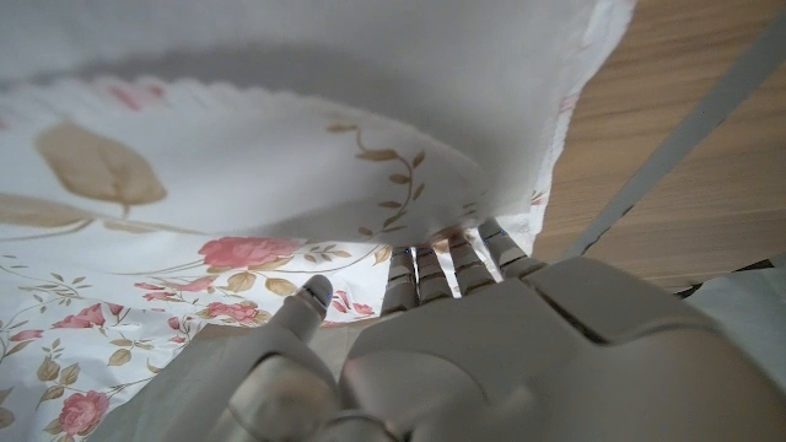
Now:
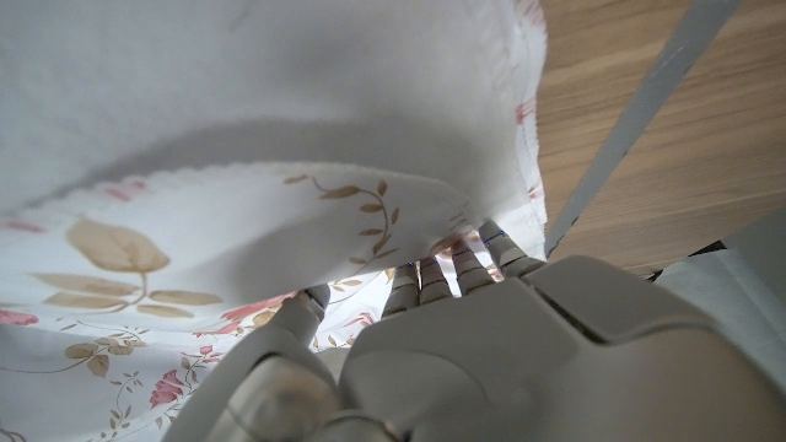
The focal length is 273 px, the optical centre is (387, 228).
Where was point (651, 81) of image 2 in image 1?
out of view
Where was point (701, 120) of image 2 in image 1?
out of view
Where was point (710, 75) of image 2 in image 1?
out of view
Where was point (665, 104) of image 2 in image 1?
out of view
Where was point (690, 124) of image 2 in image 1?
out of view
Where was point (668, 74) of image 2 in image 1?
out of view
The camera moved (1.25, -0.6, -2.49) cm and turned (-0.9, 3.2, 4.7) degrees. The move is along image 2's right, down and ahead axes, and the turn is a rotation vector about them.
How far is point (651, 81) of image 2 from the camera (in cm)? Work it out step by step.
In image 1: out of view, so can't triangulate
Estimated depth ≈ 12.3 cm
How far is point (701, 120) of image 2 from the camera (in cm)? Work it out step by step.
In image 1: out of view, so can't triangulate
Estimated depth ≈ 14.7 cm
